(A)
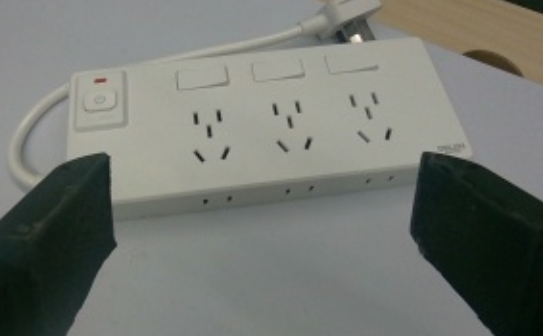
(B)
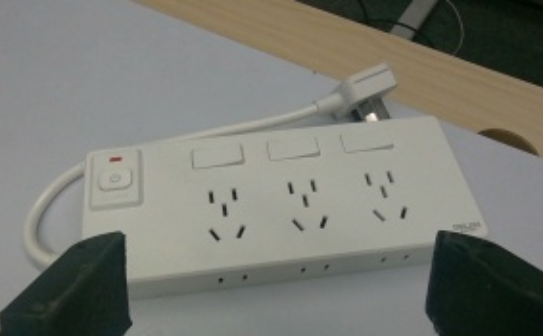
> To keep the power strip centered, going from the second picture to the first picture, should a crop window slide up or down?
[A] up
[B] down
A
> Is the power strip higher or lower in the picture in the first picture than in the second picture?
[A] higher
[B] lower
A
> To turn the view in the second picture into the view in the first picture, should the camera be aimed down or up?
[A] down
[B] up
A
